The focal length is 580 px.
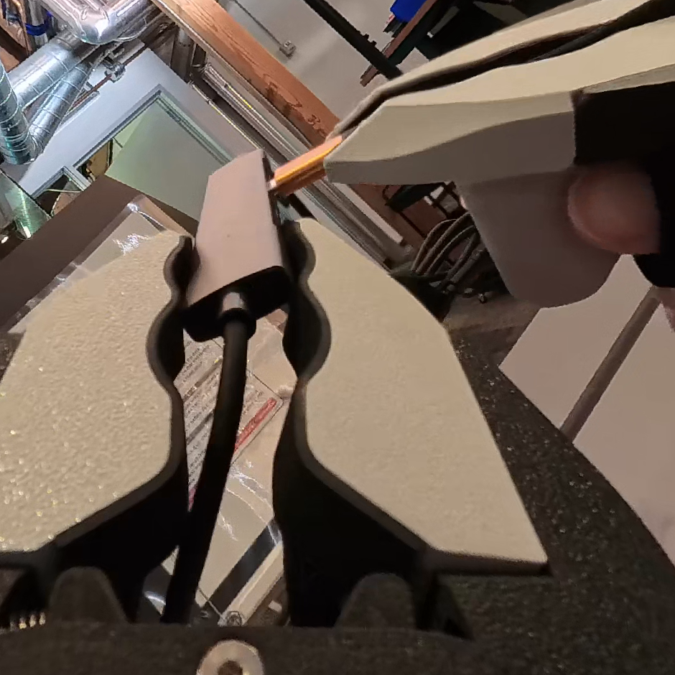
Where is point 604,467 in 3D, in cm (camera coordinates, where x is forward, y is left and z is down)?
(50.7, -19.4, 9.2)

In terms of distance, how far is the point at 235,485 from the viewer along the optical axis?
0.474m

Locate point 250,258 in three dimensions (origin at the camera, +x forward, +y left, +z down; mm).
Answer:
(111, 19, -16)

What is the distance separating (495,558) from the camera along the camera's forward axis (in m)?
0.070

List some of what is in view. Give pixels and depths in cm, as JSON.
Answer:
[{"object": "plug", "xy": [300, 173], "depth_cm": 14.6}, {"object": "slim grey hub", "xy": [237, 217], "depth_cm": 12.6}]

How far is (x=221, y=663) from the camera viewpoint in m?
0.054

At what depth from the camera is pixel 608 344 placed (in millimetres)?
621

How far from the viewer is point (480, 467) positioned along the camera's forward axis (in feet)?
0.262

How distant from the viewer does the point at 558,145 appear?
0.391 ft

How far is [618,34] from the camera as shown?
0.429 feet

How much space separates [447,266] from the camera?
2.202 metres
